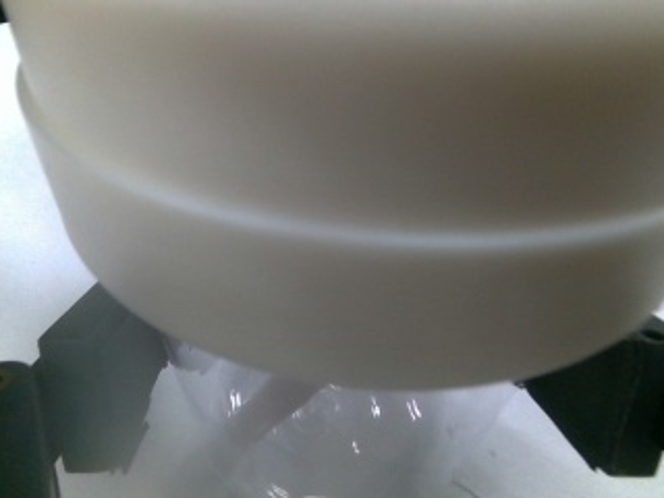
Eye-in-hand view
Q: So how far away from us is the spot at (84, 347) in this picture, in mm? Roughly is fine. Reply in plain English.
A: The spot at (84, 347) lies at roughly 64 mm from the camera.
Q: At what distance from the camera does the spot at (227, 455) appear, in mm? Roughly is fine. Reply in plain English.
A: The distance between the lens and the spot at (227, 455) is 116 mm.
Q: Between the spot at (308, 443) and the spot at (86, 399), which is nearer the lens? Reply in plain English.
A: Of the spot at (86, 399) and the spot at (308, 443), the camera is closer to the spot at (86, 399).
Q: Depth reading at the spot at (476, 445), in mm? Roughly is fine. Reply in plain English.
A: The image puts the spot at (476, 445) at a depth of 124 mm.
